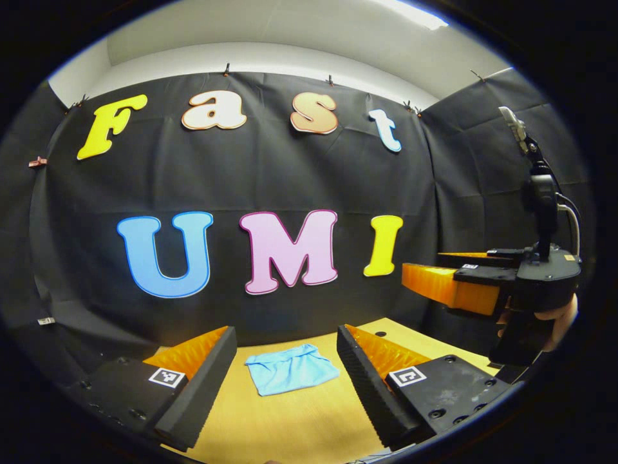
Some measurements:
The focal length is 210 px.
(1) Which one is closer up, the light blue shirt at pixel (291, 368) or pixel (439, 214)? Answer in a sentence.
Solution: The closer one is the light blue shirt at pixel (291, 368).
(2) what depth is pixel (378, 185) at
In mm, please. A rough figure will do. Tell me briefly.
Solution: 844mm from the camera.
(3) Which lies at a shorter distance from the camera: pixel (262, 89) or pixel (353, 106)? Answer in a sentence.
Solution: Pixel (262, 89) is nearer.
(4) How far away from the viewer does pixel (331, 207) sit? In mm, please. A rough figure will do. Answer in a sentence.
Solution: Its depth is about 758mm.
